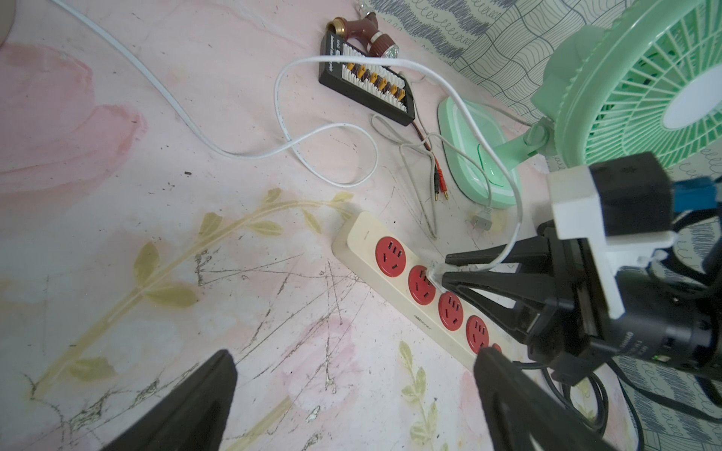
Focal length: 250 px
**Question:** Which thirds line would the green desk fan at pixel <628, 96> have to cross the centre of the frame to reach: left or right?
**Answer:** left

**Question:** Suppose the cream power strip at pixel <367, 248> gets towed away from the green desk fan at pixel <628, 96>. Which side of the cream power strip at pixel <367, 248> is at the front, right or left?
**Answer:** left

